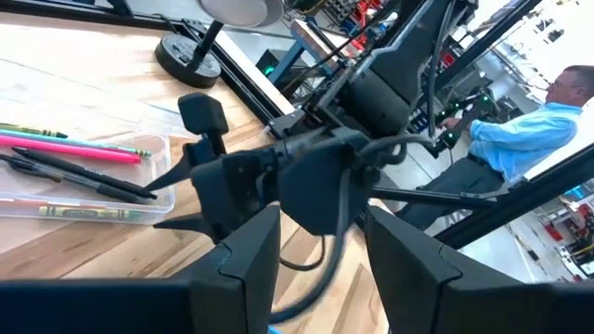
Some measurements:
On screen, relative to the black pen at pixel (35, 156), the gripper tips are lower.
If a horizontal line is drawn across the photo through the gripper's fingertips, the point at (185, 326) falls below it.
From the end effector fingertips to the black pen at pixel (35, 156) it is 34.6 cm.
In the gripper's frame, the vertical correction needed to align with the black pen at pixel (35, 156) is 3.7 cm down.
